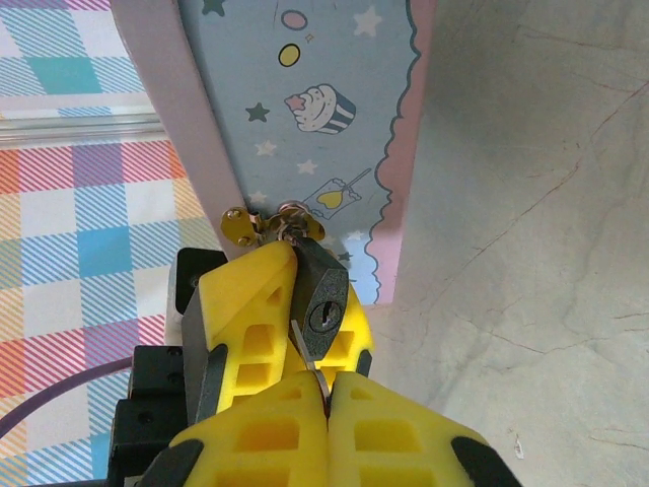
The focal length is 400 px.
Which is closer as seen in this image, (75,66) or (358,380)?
(358,380)

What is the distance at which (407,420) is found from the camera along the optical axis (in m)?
0.070

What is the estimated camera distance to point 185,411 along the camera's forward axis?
0.158 metres

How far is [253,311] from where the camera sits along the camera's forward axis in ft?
0.408

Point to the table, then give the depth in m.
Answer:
(527, 203), 0.156 m

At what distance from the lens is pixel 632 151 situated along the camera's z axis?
0.117 metres

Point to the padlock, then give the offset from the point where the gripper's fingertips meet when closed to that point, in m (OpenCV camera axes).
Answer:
(322,294), offset (-0.001, -0.020, 0.029)

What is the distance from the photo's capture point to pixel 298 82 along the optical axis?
4.27 inches

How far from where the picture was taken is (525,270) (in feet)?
0.533

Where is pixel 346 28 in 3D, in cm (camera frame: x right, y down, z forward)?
(0.7, -5.4, 9.8)

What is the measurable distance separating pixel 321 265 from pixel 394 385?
0.697 ft

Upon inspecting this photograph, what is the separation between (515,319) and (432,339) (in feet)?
0.243

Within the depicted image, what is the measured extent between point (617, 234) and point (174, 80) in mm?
140

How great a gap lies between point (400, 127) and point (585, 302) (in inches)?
3.55

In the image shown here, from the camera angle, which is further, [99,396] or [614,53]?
[99,396]

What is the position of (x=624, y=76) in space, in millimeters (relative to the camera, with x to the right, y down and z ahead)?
(89, -49, 116)

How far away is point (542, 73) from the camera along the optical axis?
14.2 cm

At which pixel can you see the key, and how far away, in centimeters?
[306, 355], 12.6 centimeters

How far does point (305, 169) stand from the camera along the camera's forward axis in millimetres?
131

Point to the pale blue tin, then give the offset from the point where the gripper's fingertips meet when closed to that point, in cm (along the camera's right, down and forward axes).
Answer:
[315, 101], offset (-0.3, -7.6, 2.0)

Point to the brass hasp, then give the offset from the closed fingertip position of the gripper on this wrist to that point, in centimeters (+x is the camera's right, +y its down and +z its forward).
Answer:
(240, 228), offset (-3.0, -4.1, 5.3)

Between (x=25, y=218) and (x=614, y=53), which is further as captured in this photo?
(x=25, y=218)
